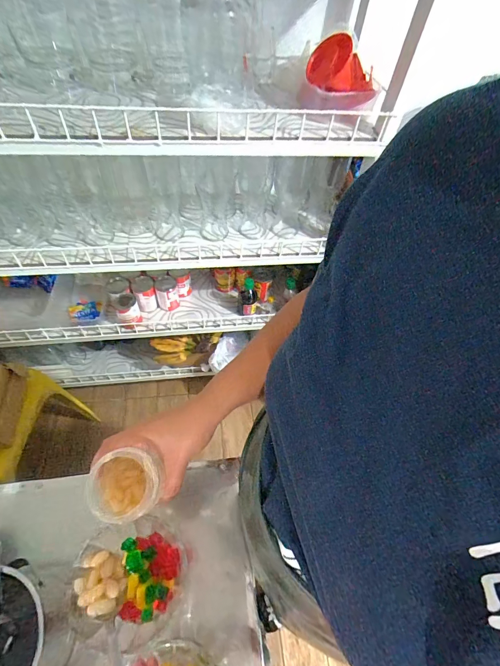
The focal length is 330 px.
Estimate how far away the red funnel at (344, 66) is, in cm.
70.5
